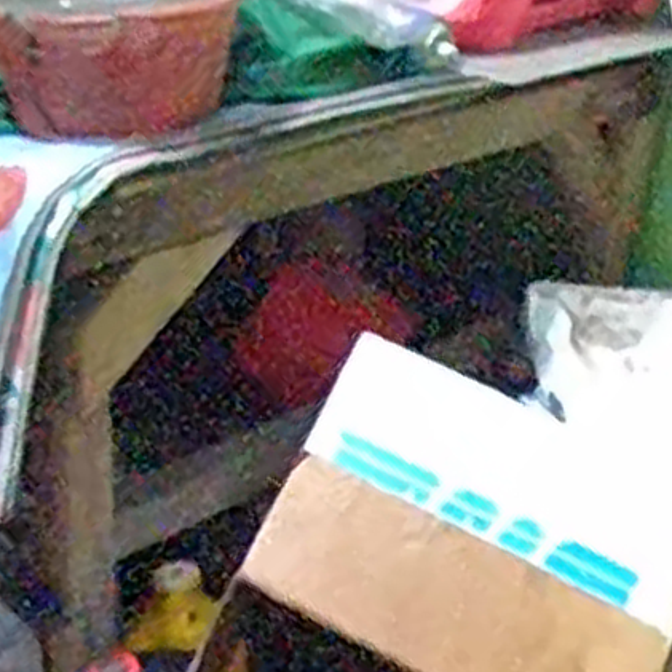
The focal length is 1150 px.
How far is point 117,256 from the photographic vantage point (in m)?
0.774

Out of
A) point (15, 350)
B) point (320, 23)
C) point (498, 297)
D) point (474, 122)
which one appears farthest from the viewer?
point (498, 297)

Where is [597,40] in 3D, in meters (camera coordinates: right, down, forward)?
(0.241, -0.271, 1.040)

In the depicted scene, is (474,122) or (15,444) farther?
(474,122)

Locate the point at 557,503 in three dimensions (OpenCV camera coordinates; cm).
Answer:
(15.2, 11.4, 81.1)

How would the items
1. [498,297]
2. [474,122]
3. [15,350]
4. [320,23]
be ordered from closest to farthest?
[15,350], [320,23], [474,122], [498,297]

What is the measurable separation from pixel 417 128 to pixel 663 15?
11.61 inches

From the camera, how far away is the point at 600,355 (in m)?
1.138

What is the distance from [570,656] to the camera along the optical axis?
74.3cm

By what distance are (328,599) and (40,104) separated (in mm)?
388

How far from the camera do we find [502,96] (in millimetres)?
1004

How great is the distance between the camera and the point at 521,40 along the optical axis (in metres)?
0.992

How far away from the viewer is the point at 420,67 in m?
0.905

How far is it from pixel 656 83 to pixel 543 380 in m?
0.309

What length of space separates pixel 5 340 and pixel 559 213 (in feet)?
1.911

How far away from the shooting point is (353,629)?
766 millimetres

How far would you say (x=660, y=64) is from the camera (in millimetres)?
1096

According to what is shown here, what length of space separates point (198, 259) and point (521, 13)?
1.216 ft

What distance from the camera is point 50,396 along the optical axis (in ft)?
2.595

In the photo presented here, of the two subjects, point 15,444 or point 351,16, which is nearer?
point 15,444

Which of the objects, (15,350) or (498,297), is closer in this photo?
(15,350)

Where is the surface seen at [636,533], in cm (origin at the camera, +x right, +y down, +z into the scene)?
(20.4, 13.3, 80.6)

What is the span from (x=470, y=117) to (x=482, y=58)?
0.059 m
